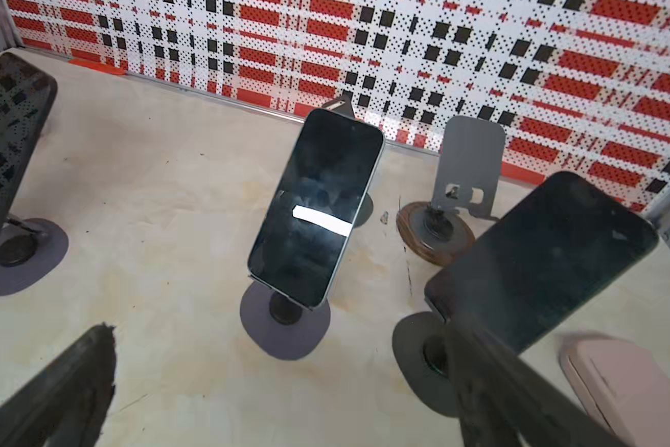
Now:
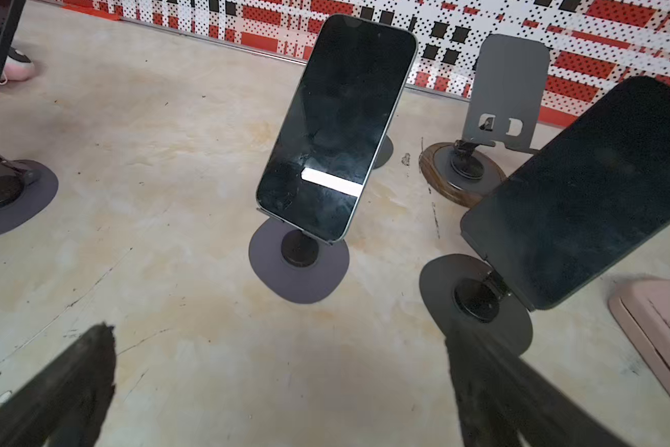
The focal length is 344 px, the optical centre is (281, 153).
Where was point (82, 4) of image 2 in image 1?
[90, 58]
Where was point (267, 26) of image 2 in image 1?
[261, 84]
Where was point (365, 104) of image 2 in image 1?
[341, 187]
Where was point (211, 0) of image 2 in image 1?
[210, 60]
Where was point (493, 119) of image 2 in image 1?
[458, 189]
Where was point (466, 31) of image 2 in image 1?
[440, 96]
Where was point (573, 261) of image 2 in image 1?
[514, 329]
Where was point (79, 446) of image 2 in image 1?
on the gripper
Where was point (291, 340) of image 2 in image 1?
[276, 395]
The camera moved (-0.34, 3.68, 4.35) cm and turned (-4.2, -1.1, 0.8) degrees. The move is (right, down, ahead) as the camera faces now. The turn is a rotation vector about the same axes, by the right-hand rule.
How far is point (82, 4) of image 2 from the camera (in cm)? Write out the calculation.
Same point in image 1: (90, 58)
Lens distortion: small, but non-square pixels can throw off triangulation
Depth by eye ≈ 65.7 cm
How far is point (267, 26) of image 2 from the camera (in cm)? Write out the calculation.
Same point in image 1: (261, 84)
Lens distortion: small, but non-square pixels can throw off triangulation
Depth by eye ≈ 59.2 cm
